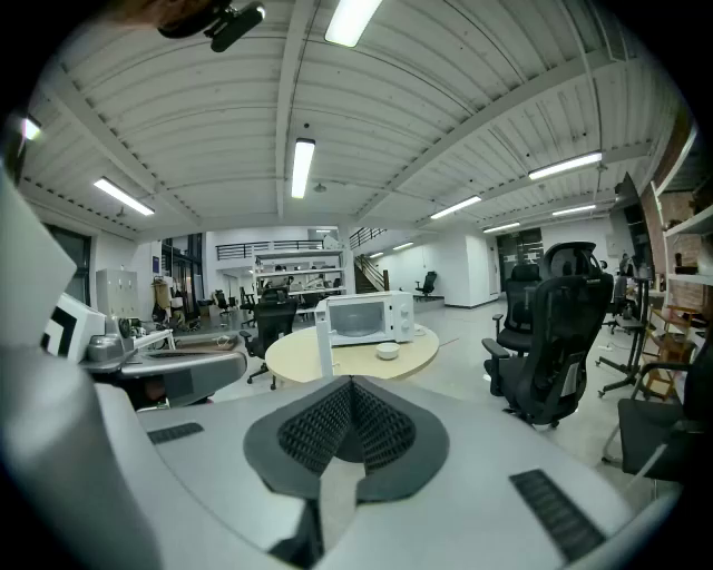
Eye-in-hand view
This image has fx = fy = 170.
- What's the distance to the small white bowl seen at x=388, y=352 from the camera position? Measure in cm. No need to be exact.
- 67 cm
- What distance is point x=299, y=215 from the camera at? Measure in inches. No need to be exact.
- 148 in
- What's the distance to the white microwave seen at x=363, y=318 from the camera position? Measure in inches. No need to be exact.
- 38 in
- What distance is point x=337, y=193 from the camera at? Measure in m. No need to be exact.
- 3.09 m
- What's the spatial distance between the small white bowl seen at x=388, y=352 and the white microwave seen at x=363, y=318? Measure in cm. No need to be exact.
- 31 cm
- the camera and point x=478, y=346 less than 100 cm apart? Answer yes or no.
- No
